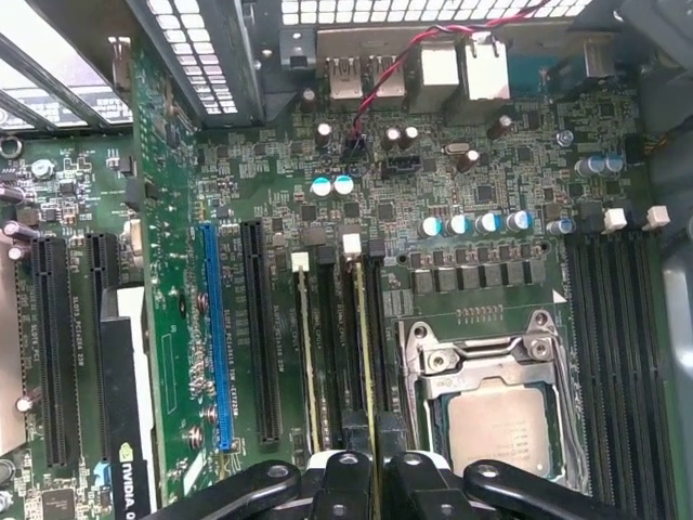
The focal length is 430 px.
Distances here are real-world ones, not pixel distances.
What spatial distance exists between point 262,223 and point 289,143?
3.9 cm

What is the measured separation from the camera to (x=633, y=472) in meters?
0.191

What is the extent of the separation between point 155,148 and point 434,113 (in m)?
0.123

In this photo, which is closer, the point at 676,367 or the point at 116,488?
the point at 116,488

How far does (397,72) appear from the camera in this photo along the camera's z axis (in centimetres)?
17.5

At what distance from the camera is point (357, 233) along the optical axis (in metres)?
0.186

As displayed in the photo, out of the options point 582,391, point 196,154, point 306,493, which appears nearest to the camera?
point 306,493

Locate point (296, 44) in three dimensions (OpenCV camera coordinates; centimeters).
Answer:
(-1.8, -8.2, 15.9)

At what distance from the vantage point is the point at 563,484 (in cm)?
18.5

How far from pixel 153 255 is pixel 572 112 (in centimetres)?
19.3

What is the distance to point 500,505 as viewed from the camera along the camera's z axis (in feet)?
0.319

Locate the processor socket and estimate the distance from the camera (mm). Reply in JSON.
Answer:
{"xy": [493, 401], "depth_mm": 183}

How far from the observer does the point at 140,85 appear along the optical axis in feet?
0.375

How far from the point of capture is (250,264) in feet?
0.570

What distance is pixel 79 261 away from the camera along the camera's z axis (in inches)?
6.92

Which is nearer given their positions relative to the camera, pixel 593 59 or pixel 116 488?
pixel 116 488

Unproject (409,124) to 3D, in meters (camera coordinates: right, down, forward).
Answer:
(0.029, -0.063, 0.191)

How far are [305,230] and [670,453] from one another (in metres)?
0.194
